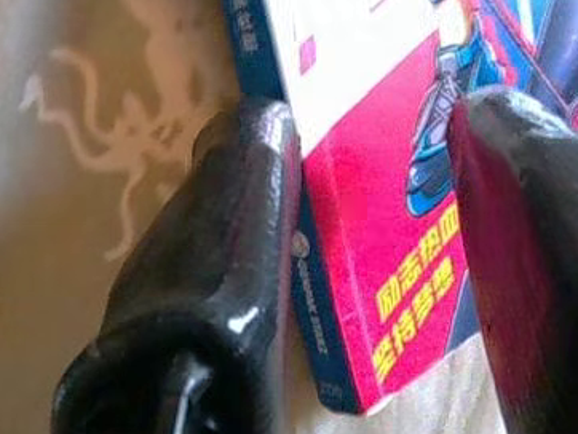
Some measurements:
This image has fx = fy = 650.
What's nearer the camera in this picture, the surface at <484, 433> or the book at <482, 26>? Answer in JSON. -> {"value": "book at <482, 26>"}
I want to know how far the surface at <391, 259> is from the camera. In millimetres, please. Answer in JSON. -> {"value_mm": 119}
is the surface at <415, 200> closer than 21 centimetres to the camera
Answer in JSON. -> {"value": true}
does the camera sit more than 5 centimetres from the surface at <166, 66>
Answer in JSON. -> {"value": true}
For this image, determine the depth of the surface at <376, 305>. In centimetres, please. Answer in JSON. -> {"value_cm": 11.8}
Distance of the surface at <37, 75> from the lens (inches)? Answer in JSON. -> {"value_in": 3.9}
